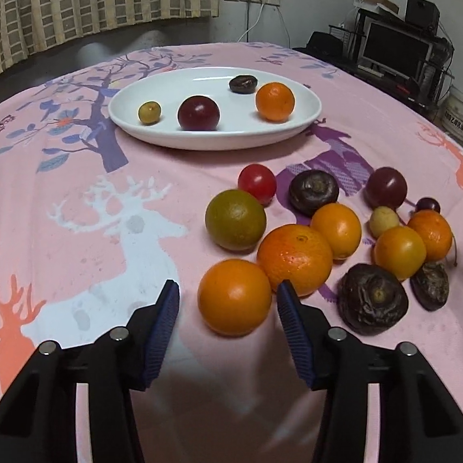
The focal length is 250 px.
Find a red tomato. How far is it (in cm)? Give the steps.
Location: (256, 178)
Edge pixels: (241, 170), (275, 193)
Apparent size = √((275 − 241)² + (193 − 170)²) = 41 px
Physical size ≈ 3.0 cm
Distance from the camera = focal length × physical size / apparent size = 250 × 3.0 / 41 = 18.3 cm
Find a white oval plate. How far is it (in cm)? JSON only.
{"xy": [173, 94], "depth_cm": 31.8}
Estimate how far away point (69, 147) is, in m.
0.237
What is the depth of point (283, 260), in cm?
12.6
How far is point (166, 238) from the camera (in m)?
0.166
